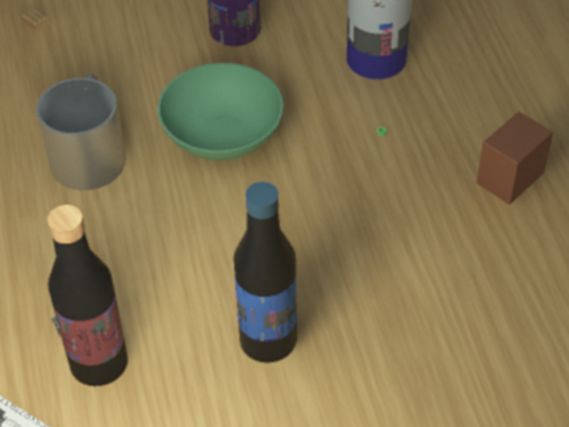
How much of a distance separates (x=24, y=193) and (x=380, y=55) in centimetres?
45.2

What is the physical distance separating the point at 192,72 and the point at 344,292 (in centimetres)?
34.3

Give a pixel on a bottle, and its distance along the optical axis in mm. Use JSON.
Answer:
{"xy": [266, 280], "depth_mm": 1183}

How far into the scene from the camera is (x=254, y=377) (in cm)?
127.9

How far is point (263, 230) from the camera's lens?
1148mm

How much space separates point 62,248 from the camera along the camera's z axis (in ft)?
3.702

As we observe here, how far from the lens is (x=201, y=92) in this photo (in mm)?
1515

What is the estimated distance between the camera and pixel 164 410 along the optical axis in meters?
1.256

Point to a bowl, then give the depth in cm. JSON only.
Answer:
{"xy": [220, 111], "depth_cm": 151.6}

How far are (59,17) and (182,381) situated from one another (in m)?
0.582

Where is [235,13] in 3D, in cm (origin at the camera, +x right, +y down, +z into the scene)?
(-5.9, -24.4, 154.6)

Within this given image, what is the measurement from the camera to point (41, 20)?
1609mm

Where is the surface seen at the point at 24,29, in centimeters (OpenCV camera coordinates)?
(-33.1, -23.4, 162.0)

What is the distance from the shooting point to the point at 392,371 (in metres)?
1.281

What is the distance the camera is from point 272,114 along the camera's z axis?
1.482 metres
